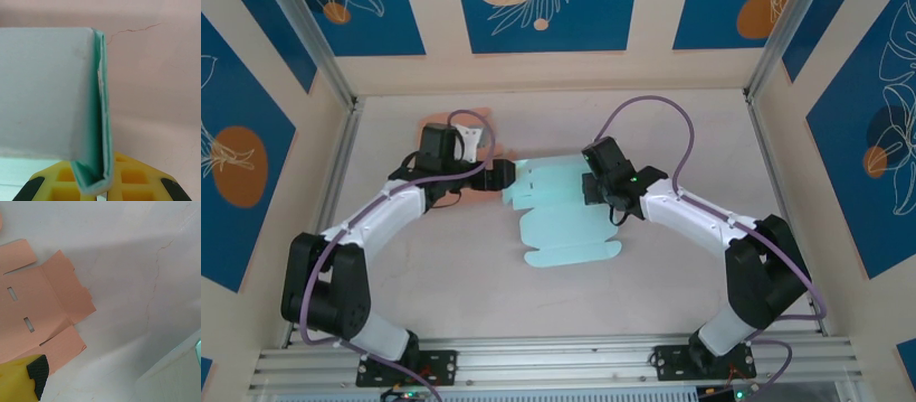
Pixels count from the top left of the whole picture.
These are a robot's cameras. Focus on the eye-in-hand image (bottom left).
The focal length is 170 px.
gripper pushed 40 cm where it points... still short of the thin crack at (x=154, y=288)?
no
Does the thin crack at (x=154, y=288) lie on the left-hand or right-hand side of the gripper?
right
